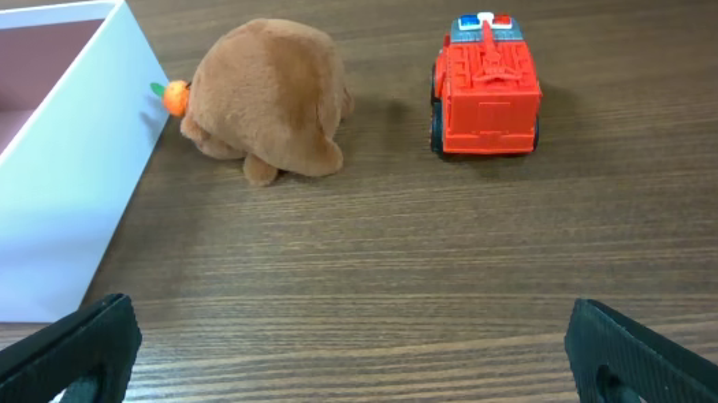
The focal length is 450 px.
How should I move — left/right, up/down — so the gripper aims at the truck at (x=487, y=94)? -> right: 7.0 centimetres, up: 0.4 centimetres
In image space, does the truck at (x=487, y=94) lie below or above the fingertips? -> above
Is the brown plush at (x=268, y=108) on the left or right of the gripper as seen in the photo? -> left
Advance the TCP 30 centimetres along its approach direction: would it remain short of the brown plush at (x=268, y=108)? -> no
